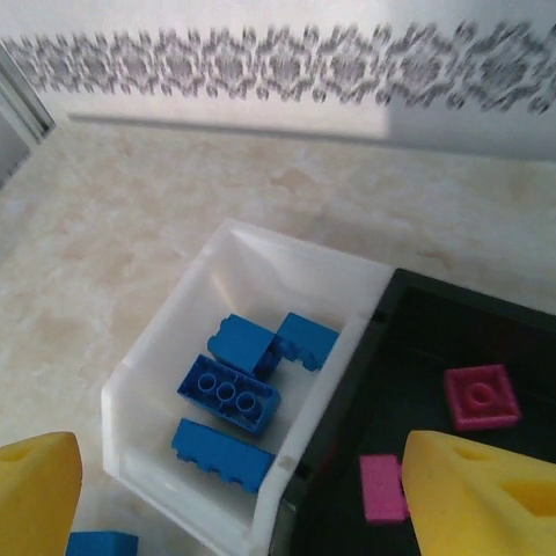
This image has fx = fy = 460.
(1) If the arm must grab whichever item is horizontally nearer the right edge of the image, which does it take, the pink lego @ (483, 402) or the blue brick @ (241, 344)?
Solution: the pink lego
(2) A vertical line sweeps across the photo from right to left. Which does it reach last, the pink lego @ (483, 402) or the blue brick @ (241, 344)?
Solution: the blue brick
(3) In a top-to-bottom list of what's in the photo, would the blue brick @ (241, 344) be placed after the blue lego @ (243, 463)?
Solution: no
